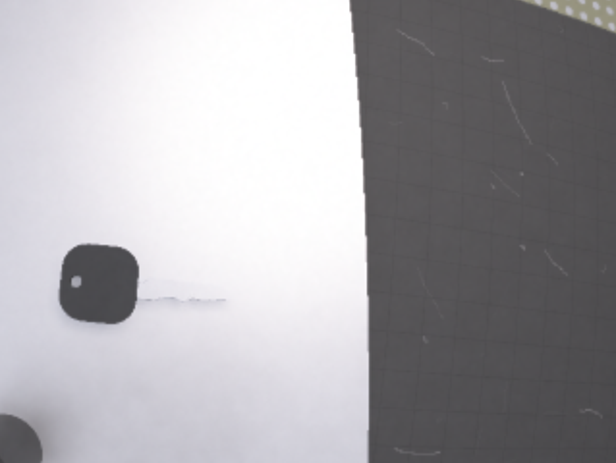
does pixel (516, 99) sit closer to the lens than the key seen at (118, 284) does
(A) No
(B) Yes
(A) No
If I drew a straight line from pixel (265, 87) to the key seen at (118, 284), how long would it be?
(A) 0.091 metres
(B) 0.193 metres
(A) 0.091 metres
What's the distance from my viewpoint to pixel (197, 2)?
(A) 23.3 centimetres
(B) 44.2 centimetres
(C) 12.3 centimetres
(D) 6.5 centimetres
(A) 23.3 centimetres
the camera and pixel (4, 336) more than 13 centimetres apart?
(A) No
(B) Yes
(B) Yes
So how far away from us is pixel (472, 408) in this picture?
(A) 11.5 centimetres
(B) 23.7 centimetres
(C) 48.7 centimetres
(B) 23.7 centimetres
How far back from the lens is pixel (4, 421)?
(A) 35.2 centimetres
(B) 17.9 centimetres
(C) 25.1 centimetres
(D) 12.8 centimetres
(B) 17.9 centimetres
